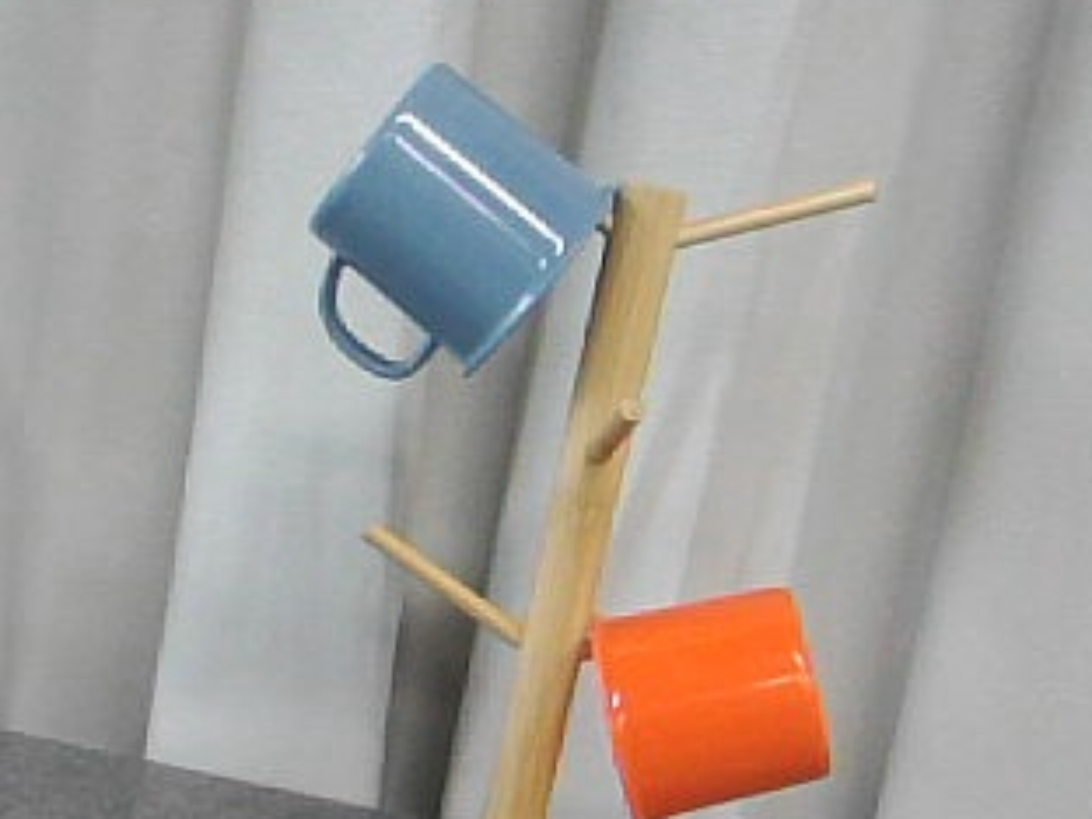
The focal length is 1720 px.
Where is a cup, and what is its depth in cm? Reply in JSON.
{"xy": [453, 211], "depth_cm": 49.4}
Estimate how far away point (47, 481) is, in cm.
73.5
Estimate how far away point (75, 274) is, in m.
0.711
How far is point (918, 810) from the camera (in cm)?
72.2
